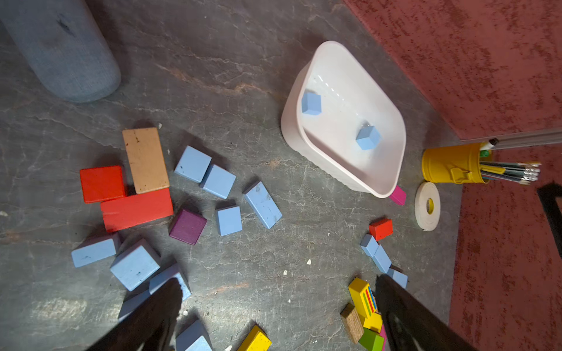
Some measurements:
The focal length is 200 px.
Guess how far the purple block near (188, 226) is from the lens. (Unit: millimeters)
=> 215 mm
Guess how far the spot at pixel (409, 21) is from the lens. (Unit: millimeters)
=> 413 mm
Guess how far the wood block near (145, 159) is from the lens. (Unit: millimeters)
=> 197 mm
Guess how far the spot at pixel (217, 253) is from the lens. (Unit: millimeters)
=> 258 mm
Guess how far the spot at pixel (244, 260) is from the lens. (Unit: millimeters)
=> 277 mm
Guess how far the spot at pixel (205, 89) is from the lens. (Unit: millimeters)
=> 258 mm
